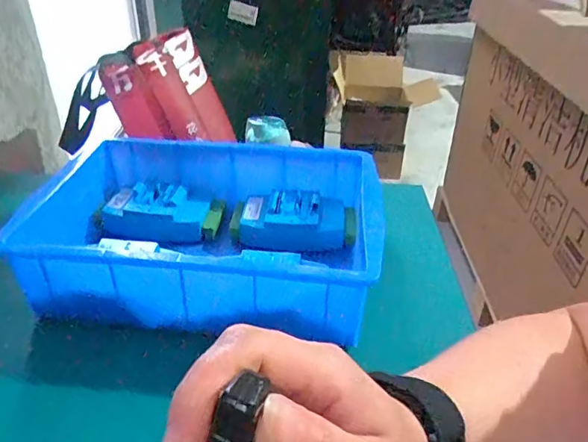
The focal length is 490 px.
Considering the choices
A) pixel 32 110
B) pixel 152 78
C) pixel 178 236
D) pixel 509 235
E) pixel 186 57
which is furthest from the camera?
pixel 509 235

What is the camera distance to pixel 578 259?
105.3cm

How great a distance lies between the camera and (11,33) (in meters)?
0.88

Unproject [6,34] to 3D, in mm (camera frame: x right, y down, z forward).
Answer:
(-501, -324, 858)

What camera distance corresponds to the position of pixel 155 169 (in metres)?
0.52

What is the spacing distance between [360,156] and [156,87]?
251mm

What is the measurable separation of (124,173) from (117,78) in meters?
0.11

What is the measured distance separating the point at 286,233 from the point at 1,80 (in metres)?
0.65

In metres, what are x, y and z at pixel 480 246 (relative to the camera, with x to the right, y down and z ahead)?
(0.540, 0.073, 1.429)

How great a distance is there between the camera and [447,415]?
0.24 meters

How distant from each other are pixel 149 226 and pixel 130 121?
0.16 meters

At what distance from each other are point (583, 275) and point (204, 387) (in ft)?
3.66

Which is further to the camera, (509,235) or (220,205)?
(509,235)

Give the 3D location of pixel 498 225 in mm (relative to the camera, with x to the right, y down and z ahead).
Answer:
(565, 11, 1363)

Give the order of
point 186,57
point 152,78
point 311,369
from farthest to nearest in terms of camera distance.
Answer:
point 186,57 → point 152,78 → point 311,369

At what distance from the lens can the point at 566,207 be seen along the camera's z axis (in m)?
1.10

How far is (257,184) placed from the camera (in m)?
0.52

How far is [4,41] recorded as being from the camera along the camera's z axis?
85.5 cm

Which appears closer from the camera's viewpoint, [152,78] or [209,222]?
[209,222]

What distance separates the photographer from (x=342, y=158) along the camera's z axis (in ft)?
1.68

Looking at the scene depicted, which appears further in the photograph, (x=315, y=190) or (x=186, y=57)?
(x=186, y=57)

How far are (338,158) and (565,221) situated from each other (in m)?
0.84

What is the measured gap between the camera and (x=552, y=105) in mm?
1251
